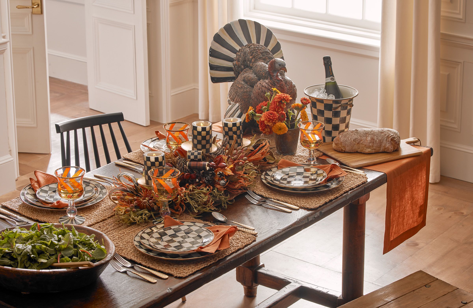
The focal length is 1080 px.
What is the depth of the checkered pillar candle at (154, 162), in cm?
381.2
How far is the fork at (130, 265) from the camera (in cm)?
347.7
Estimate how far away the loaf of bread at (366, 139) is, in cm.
423.2
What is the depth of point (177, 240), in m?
3.577
